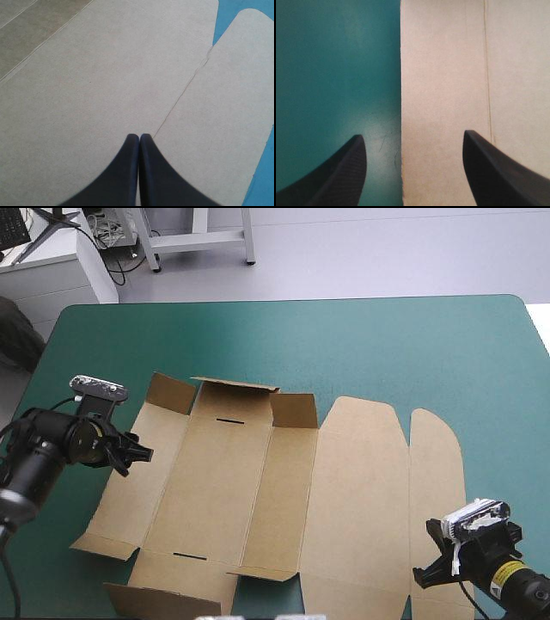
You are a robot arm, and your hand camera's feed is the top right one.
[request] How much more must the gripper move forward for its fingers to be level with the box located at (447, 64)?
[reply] around 15.7 cm
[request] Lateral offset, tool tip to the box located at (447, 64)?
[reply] right 4.5 cm
